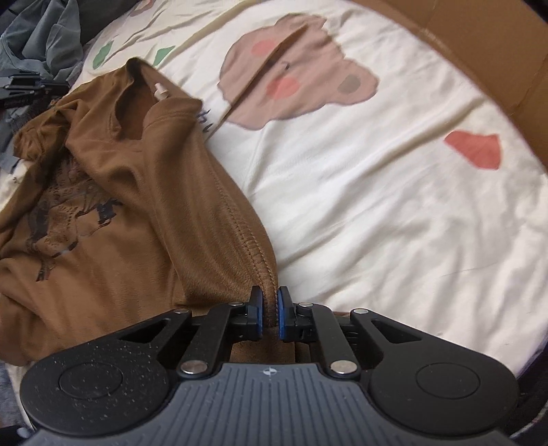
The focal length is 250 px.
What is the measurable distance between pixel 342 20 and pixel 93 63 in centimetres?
50.0

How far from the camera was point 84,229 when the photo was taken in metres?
0.220

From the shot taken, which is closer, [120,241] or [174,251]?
[174,251]

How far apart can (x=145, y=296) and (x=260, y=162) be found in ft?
0.513

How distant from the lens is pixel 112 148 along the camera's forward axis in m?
0.198

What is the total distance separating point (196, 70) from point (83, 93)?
7.53 inches

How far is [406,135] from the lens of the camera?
214 millimetres

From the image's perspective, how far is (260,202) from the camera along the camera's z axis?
0.223 metres

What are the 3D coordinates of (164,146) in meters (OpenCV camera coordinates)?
(-0.071, -0.056, 0.154)

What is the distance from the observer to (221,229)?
138 millimetres

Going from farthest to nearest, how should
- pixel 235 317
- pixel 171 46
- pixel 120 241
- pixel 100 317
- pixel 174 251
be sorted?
pixel 171 46 > pixel 120 241 > pixel 100 317 > pixel 174 251 > pixel 235 317

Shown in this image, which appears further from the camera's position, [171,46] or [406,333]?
[171,46]

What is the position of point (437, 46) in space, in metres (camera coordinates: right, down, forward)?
(0.273, -0.298, 0.259)

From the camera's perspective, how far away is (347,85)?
0.239 metres

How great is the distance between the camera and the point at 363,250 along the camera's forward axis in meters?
0.197

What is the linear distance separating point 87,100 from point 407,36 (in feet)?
1.603

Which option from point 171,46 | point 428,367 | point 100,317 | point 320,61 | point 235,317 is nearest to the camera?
point 428,367

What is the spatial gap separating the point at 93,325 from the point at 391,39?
480 millimetres

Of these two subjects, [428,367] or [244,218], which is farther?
[244,218]

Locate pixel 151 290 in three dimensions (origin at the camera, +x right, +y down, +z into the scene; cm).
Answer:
(-9.6, 4.9, 18.6)

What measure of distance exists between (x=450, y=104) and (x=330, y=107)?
0.153 meters

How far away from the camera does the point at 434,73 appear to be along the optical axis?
0.228 m

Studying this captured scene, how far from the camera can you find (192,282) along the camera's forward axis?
131mm
